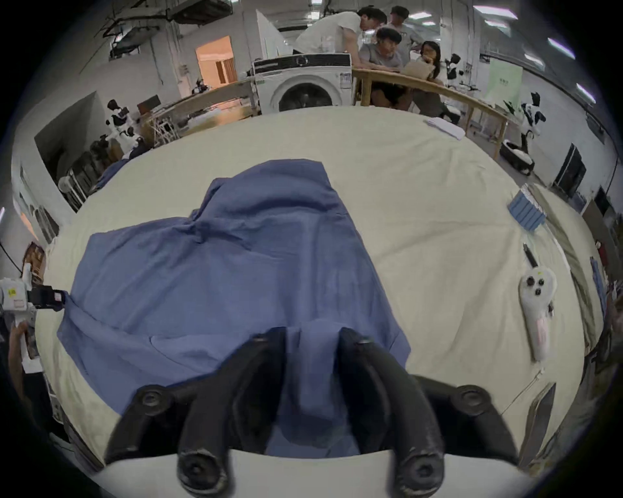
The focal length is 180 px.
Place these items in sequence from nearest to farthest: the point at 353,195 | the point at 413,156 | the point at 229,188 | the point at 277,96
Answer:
the point at 229,188 → the point at 353,195 → the point at 413,156 → the point at 277,96

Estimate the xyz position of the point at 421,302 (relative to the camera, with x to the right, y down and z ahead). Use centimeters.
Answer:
(11.3, 5.4, 16.2)

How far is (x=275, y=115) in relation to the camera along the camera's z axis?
0.581 meters

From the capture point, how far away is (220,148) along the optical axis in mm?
420

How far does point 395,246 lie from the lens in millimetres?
201

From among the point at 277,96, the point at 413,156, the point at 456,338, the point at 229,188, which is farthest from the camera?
the point at 277,96

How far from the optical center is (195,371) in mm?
120

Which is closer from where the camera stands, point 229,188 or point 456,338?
point 456,338

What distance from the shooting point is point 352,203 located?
0.244m

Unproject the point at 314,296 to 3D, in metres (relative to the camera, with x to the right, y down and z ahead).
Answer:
(0.003, 0.041, 0.158)

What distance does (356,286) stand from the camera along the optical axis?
16.4cm

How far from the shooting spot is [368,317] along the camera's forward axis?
14.8 cm

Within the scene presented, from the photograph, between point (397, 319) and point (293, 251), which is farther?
point (293, 251)

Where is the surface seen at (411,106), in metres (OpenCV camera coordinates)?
(1.029, -1.465, 1.339)

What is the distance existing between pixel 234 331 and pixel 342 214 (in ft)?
0.559

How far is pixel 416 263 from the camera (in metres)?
0.187

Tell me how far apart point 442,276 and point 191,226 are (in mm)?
311

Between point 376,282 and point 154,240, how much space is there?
0.309 m

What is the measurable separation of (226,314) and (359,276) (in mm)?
133

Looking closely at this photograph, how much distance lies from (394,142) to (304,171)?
0.296 m

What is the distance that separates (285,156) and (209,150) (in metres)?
0.271

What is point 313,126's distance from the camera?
0.442 m

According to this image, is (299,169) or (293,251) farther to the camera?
(299,169)
